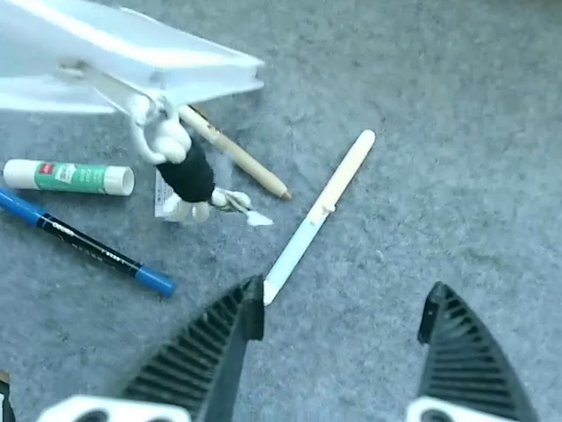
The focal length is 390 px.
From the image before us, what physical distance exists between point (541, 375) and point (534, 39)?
0.808 feet

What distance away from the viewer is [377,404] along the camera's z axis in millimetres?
240

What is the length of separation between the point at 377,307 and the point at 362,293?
0.013 metres

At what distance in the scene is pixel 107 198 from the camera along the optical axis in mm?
278

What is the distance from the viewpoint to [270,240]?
0.267 metres

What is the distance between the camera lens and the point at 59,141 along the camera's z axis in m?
0.291

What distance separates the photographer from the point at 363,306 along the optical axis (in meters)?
0.255

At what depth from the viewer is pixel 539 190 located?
27.4 cm

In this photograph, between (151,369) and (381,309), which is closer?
(151,369)

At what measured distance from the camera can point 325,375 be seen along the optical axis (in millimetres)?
244

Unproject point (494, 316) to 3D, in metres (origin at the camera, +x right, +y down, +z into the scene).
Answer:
(0.129, 0.067, 0.251)

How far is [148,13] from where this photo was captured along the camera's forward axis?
12.63 inches

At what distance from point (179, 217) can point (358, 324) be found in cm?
13.5

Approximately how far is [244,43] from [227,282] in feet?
0.607

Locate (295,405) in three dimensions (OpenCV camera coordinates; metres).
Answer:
(0.002, 0.118, 0.241)

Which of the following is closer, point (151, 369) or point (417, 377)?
point (151, 369)

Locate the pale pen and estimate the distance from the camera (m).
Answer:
(315,215), 0.261 m

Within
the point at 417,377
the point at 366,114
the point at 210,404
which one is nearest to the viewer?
the point at 210,404
